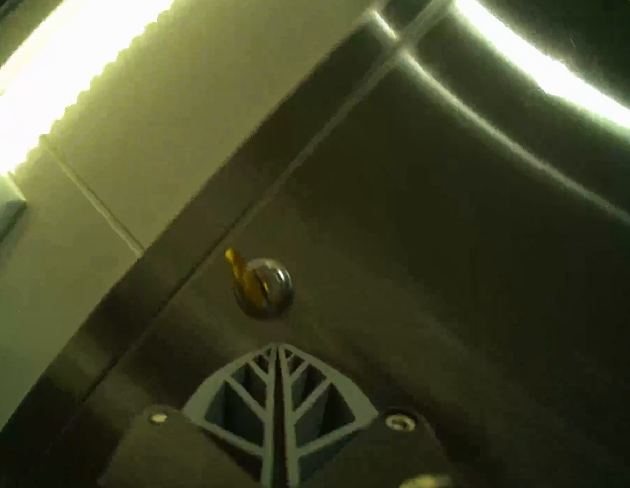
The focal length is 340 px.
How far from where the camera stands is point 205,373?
0.120 m

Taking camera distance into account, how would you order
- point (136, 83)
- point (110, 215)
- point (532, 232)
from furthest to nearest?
point (136, 83)
point (110, 215)
point (532, 232)

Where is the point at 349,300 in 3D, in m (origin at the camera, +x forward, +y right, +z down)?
(0.121, 0.013, 0.020)

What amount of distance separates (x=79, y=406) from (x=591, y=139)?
0.778 feet

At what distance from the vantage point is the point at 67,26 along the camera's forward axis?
0.178 m

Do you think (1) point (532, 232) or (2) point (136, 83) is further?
(2) point (136, 83)

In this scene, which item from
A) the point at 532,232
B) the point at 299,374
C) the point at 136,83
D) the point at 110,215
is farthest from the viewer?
the point at 136,83

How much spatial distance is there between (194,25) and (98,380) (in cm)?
19.3

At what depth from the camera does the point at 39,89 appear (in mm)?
189

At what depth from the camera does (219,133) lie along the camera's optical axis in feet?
0.508

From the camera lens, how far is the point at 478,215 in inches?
4.86

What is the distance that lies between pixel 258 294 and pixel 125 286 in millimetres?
61

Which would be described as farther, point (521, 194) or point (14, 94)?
point (14, 94)

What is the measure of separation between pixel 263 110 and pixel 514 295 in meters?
0.127

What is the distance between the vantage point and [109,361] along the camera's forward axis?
12.6 cm

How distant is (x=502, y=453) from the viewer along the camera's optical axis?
101mm

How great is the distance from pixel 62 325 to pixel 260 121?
13.2cm

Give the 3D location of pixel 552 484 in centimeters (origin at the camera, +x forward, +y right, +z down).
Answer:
(9.5, 8.1, 7.8)

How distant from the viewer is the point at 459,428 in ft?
0.345

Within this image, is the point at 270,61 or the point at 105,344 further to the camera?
the point at 270,61

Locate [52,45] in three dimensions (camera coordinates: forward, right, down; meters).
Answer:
(0.179, -0.165, -0.130)

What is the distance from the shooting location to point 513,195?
12.4 centimetres

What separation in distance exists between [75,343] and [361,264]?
0.416ft
